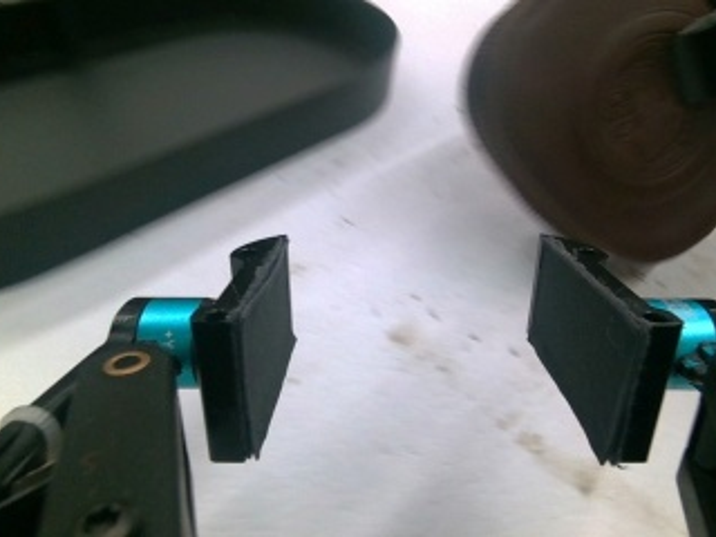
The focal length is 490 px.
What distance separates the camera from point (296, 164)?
22.8 centimetres

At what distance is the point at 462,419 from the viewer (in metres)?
0.148

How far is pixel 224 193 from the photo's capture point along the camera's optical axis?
20.9 centimetres

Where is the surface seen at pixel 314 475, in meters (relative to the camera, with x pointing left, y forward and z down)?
(0.012, 0.133, 0.057)

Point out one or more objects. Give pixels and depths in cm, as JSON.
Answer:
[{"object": "tray", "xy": [121, 135], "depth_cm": 23.0}, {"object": "pouch", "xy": [614, 124], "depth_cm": 16.0}]

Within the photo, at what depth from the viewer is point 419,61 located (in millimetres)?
318

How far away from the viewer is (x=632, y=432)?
2.68 inches

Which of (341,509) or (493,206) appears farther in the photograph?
(493,206)

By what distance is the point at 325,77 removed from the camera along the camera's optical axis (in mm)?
287

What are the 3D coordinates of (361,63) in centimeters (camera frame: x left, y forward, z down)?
(-0.2, 29.7, -12.6)

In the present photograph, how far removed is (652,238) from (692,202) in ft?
0.064

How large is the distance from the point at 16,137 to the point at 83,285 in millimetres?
101

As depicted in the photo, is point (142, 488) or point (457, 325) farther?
point (457, 325)

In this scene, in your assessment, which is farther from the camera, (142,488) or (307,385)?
(307,385)

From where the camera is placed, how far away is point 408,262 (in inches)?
7.53

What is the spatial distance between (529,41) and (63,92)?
0.227 m

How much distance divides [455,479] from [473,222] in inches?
4.43

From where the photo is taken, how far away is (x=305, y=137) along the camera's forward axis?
22.7cm
